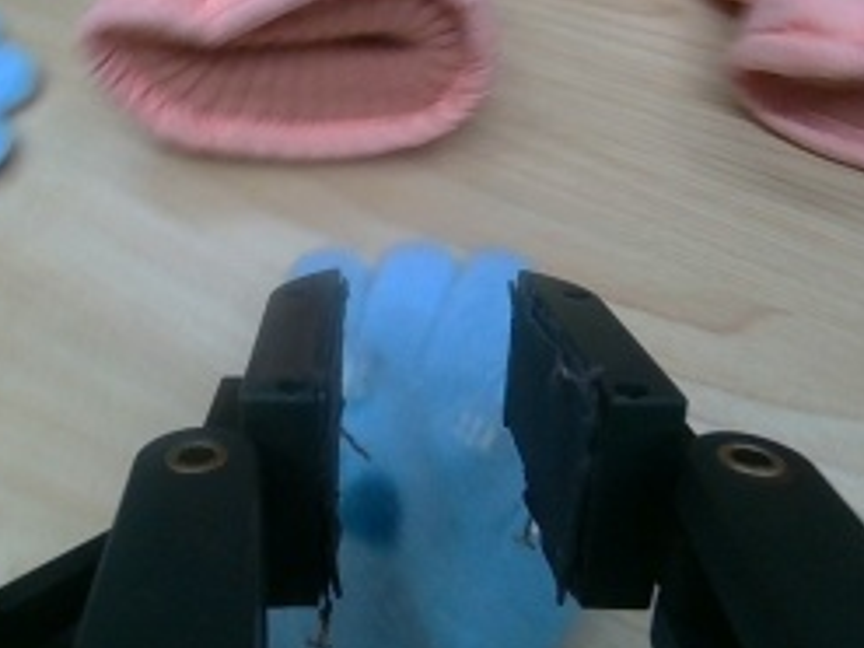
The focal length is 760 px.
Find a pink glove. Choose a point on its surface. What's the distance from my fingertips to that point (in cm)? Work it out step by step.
Where the fingertips would meet: pixel (412, 348), depth: about 11.2 cm
Pink glove: pixel (288, 33), depth: about 17.4 cm
Ahead = object depth - fingertip depth = 17.4 - 11.2 = 6.2 cm
Right of the fingertips: about -2.3 cm
Down from the fingertips: about -6.8 cm
Straight-line distance = sqrt(ahead^2 + right^2 + down^2) = sqrt(6.2^2 + (-2.3)^2 + (-6.8)^2) = 9.5 cm
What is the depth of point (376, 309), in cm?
16.8
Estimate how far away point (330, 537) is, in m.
0.079
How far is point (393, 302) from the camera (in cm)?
16.9
